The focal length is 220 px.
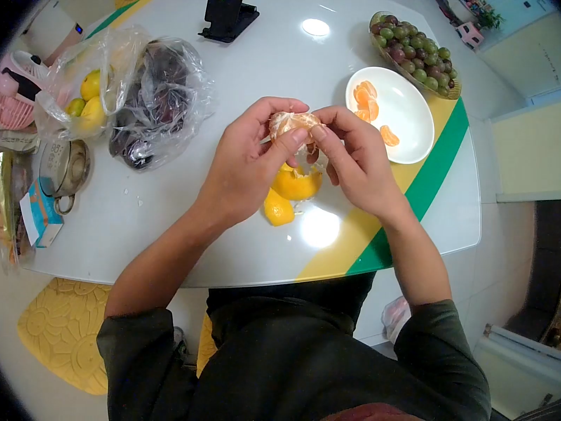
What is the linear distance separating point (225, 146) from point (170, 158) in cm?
14.0

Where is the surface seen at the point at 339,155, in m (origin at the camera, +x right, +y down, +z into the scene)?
(0.057, -0.054, 0.201)

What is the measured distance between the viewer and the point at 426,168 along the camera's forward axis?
32.8 centimetres

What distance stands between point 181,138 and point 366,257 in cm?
31.4

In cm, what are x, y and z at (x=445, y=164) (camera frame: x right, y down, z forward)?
(32.4, -9.5, 33.2)

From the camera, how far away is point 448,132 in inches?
13.19

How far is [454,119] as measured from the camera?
0.339 meters

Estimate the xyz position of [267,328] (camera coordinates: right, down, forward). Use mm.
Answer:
(-27, 209, 348)

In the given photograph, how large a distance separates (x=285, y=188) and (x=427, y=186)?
0.873 ft

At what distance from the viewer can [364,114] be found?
0.921 feet

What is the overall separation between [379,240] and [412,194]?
0.348 ft

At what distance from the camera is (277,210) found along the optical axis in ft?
0.918

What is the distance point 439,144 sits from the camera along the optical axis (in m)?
0.333

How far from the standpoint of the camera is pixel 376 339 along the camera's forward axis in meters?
1.076

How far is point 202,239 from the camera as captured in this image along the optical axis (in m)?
0.188

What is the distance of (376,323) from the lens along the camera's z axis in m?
1.071
